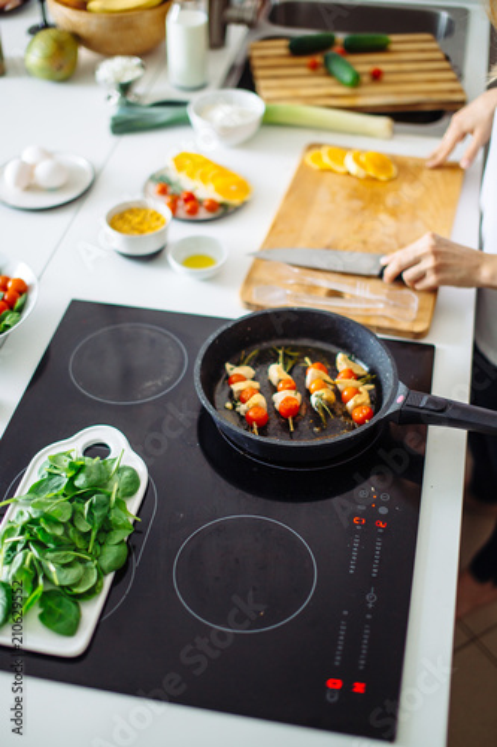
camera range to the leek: 2.02 m
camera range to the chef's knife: 1.74 m
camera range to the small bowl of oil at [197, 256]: 1.77 m
